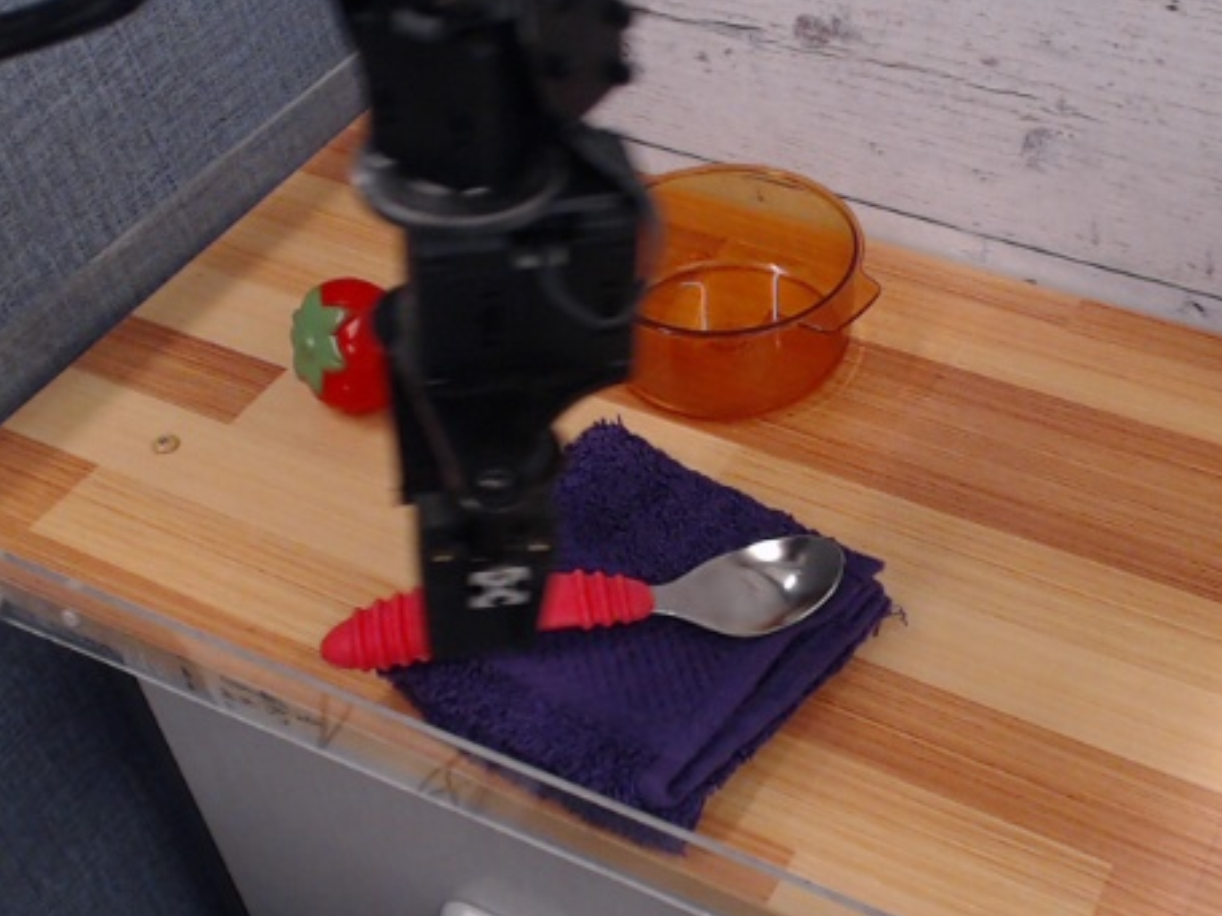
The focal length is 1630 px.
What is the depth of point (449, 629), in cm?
35.0
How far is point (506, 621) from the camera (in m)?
0.36
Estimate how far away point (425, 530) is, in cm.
33.0
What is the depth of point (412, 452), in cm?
40.0
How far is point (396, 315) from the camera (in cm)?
38.0
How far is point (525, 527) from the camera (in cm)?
33.3
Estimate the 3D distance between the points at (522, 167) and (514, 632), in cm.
10.7
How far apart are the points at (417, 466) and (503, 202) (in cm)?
11.2
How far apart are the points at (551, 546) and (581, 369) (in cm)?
3.8
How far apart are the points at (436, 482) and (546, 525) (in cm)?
8.4
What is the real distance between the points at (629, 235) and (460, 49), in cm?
5.2
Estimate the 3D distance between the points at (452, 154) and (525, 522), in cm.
7.5
